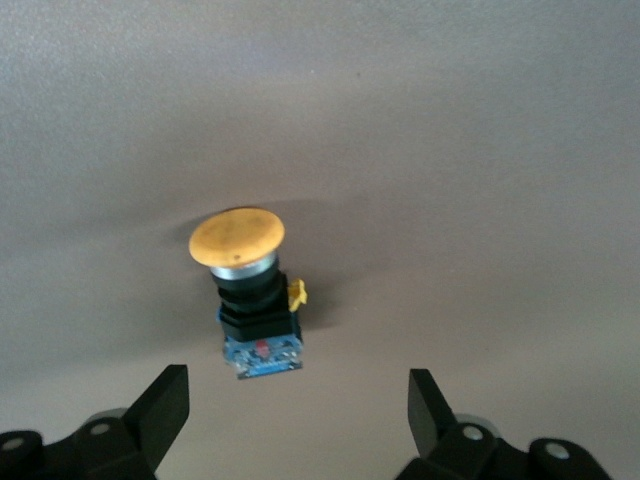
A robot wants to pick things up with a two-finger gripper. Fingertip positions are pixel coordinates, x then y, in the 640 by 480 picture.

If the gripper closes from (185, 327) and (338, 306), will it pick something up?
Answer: Yes

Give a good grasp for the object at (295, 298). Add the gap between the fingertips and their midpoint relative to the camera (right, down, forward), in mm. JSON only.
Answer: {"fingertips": [[197, 297], [326, 274]], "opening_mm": 63, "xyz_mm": [-29, 20, 186]}

